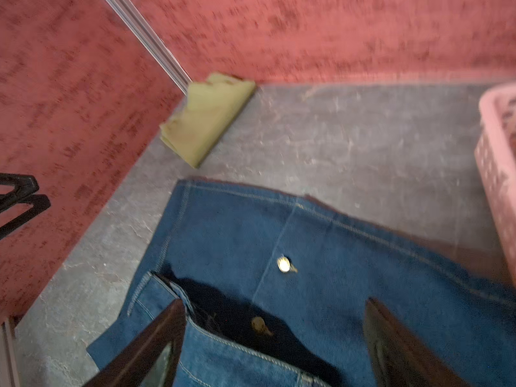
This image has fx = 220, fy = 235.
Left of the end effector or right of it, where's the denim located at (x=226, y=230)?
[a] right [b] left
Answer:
b
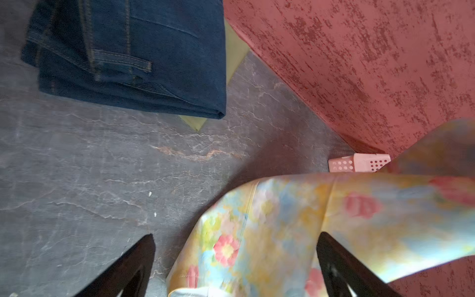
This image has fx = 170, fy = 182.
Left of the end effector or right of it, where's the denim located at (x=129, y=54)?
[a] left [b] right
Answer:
a
